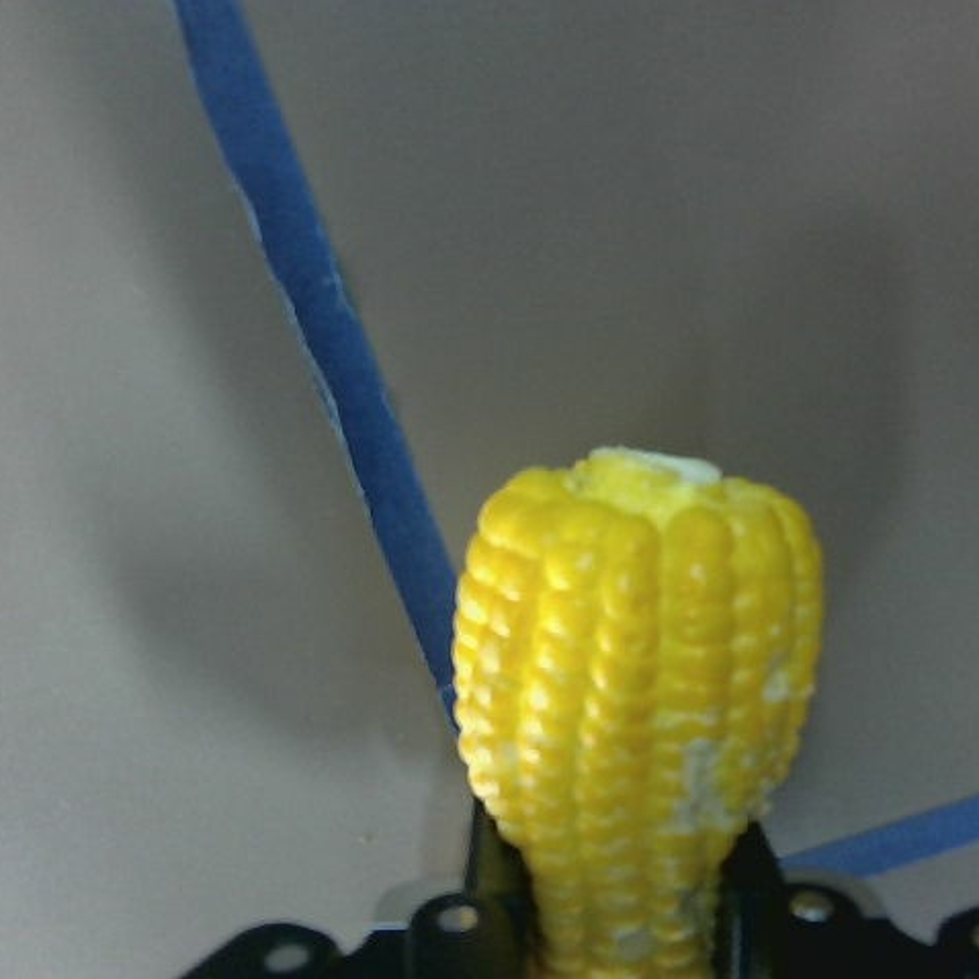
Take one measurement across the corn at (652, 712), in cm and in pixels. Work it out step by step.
Real span: about 4.9 cm
Endpoints: (457, 712), (805, 712)
Span in pixels = 805 - 457 = 348 px
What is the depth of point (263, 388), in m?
0.16
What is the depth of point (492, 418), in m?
0.16
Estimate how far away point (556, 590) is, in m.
0.12
